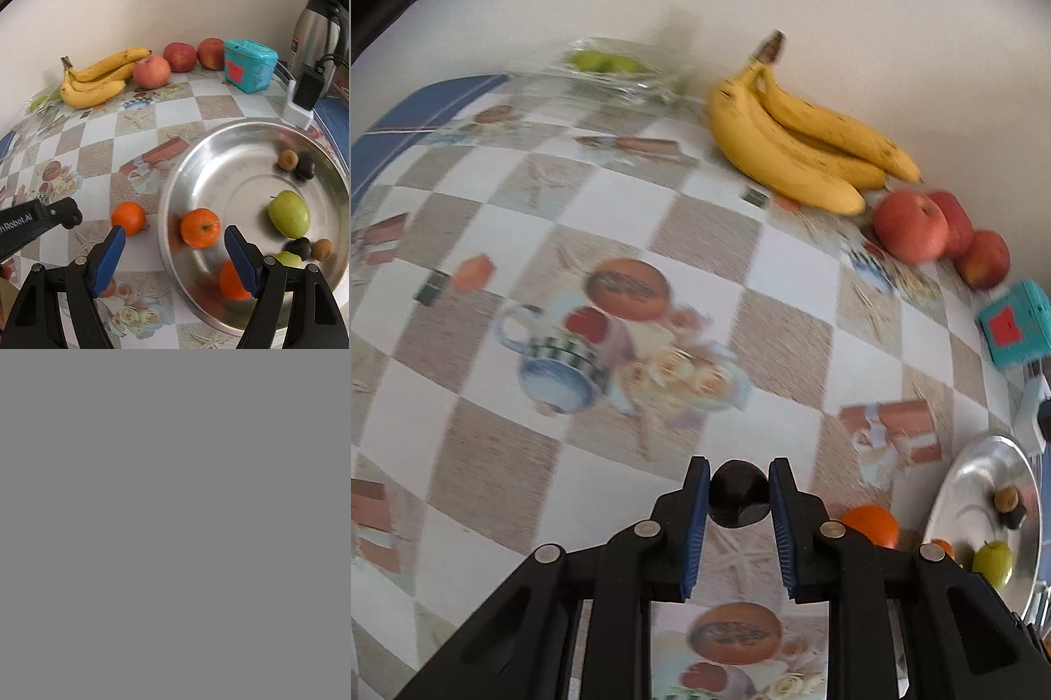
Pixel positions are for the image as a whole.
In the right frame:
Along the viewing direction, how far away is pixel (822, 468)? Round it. 17 centimeters, roughly.
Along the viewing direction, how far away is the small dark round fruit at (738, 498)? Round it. 11 centimeters, roughly.
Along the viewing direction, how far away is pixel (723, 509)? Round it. 11 centimeters, roughly.
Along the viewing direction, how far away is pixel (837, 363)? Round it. 20 centimeters, roughly.
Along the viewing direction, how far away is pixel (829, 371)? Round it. 20 centimeters, roughly.
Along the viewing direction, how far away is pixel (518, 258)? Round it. 18 centimeters, roughly.
